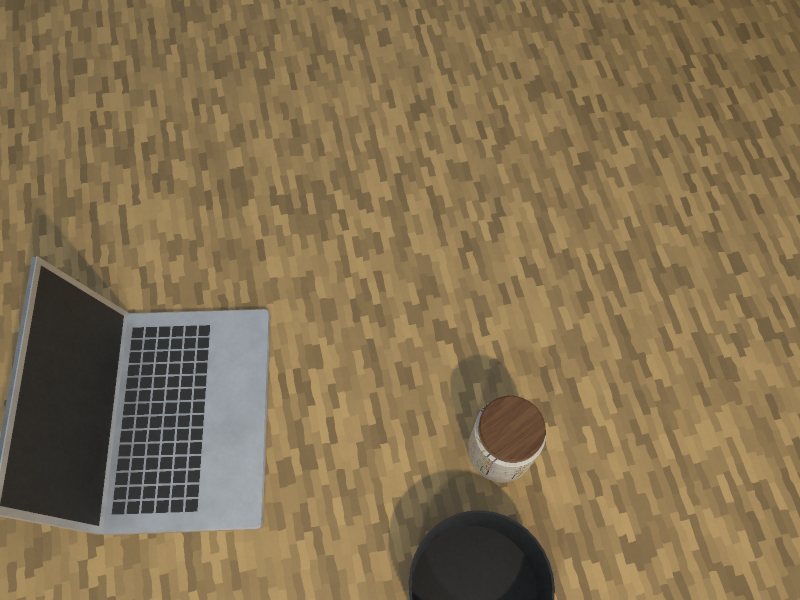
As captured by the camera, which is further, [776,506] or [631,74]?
[631,74]

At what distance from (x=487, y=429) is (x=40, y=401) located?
539mm

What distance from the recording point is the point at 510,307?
3.776 ft

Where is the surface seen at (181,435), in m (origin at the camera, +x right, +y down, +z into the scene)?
(-0.297, 0.184, 1.055)

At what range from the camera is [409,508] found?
103.0 cm

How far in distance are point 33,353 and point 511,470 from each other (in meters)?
0.599

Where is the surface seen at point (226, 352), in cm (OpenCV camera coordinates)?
(-24.7, 7.5, 110.6)

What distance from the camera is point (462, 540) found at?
1010mm

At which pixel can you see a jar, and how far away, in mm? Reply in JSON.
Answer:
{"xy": [506, 438], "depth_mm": 947}

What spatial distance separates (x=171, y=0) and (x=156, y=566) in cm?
96.9

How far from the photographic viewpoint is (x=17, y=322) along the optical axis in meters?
1.135

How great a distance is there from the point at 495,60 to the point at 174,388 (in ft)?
2.511

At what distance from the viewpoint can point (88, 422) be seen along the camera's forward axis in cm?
100.8

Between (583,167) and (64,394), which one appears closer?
(64,394)

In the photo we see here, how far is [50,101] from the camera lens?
1.299 meters

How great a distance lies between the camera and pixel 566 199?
1.228 metres

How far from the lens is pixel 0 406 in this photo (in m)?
1.083
